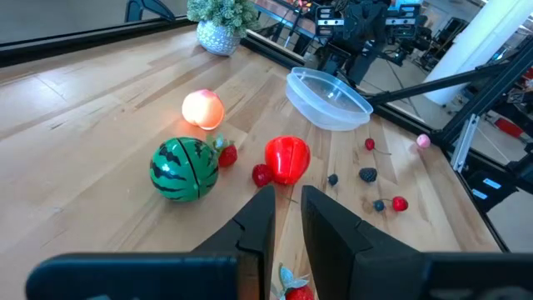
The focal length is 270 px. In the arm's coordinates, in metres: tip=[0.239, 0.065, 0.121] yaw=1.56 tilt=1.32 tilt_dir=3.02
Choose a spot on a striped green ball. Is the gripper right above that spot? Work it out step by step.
Striped green ball: at (184, 163)
Going straight down, the gripper lands: below the image
Error right in the image ≈ -0.052 m
Error up in the image ≈ 0.101 m
Image right, in the arm's axes = (cos(yaw), sin(yaw)) = (cos(1.56), sin(1.56)) = (0.011, 1.000)
Image up, in the arm's axes = (-sin(yaw), cos(yaw)) = (-1.000, 0.011)
Move = error right * image right + error up * image up = -0.052 * (0.011, 1.000) + 0.101 * (-1.000, 0.011) = (-0.102, -0.051) m
Target = tip + move = (0.239, 0.065) + (-0.102, -0.051) = (0.137, 0.014) m
Length of the move = sqrt((-0.102)^2 + (-0.051)^2) = 0.114 m
Lined up (within 0.02 m)? 0.114 >= 0.02, so no
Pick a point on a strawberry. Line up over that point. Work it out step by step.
Strawberry: at (261, 173)
Going straight down, the gripper lands: below the image
Error right in the image ≈ 0.030 m
Error up in the image ≈ 0.163 m
Image right, in the arm's axes = (cos(yaw), sin(yaw)) = (cos(1.56), sin(1.56)) = (0.011, 1.000)
Image up, in the arm's axes = (-sin(yaw), cos(yaw)) = (-1.000, 0.011)
Move = error right * image right + error up * image up = 0.030 * (0.011, 1.000) + 0.163 * (-1.000, 0.011) = (-0.163, 0.032) m
Target = tip + move = (0.239, 0.065) + (-0.163, 0.032) = (0.076, 0.097) m
Length of the move = sqrt((-0.163)^2 + 0.032^2) = 0.166 m
Lined up to begin with (within 0.02 m)? 0.166 >= 0.02, so no
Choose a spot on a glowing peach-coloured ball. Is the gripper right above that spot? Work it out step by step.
Glowing peach-coloured ball: at (202, 107)
Going straight down, the gripper lands: below the image
Error right in the image ≈ -0.059 m
Error up in the image ≈ 0.229 m
Image right, in the arm's axes = (cos(yaw), sin(yaw)) = (cos(1.56), sin(1.56)) = (0.011, 1.000)
Image up, in the arm's axes = (-sin(yaw), cos(yaw)) = (-1.000, 0.011)
Move = error right * image right + error up * image up = -0.059 * (0.011, 1.000) + 0.229 * (-1.000, 0.011) = (-0.230, -0.056) m
Target = tip + move = (0.239, 0.065) + (-0.230, -0.056) = (0.009, 0.009) m
Length of the move = sqrt((-0.230)^2 + (-0.056)^2) = 0.237 m
Lined up (within 0.02 m)? 0.237 >= 0.02, so no
